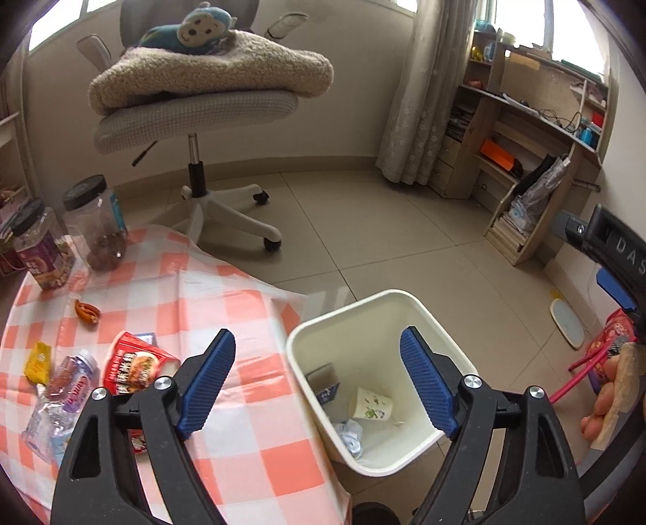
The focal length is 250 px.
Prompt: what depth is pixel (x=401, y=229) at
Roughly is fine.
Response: Approx. 101 centimetres

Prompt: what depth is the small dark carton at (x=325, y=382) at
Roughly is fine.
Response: Approx. 42 centimetres

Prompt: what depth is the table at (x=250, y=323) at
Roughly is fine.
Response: Approx. 32 centimetres

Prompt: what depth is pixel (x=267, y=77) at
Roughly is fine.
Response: Approx. 39 centimetres

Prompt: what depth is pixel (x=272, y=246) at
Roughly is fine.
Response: Approx. 80 centimetres

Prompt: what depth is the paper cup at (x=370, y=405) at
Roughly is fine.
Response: Approx. 44 centimetres

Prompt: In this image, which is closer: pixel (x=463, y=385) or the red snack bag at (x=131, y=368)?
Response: Pixel (x=463, y=385)

